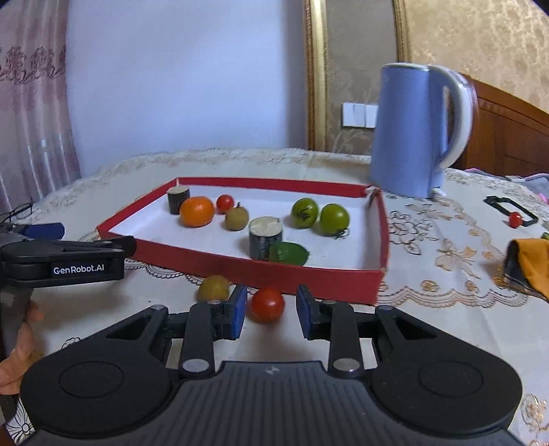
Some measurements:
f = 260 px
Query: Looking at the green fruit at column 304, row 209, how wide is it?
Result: Around 3.1 centimetres, I'd say.
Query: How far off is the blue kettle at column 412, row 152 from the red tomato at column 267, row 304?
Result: I get 34.7 centimetres.
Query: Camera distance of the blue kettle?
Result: Maybe 36.2 centimetres.
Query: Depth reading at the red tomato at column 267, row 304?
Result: 17.8 centimetres.
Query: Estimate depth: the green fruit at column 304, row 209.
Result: Somewhere near 29.1 centimetres.
